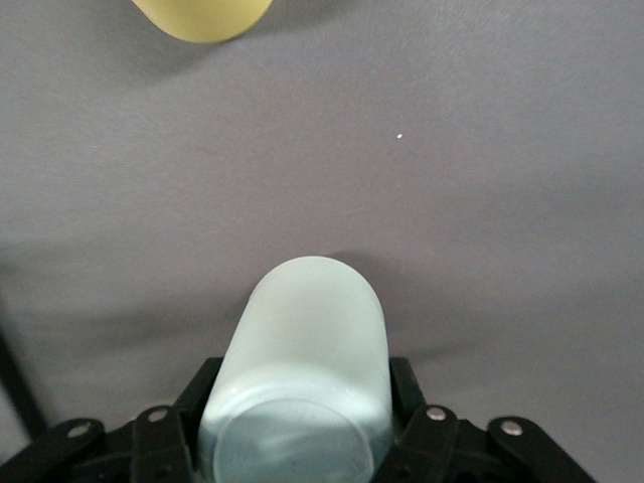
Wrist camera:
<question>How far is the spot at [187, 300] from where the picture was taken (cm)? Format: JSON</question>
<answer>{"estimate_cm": 21.1}</answer>
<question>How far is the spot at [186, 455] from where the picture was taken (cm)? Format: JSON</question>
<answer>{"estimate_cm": 9.2}</answer>
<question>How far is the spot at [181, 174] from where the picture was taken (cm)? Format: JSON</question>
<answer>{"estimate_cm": 19.9}</answer>
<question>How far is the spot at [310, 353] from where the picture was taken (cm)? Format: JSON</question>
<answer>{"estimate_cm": 11.9}</answer>
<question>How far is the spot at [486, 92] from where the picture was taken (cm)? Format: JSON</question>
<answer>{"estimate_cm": 18.8}</answer>
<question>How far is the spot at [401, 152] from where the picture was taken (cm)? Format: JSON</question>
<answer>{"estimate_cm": 19.4}</answer>
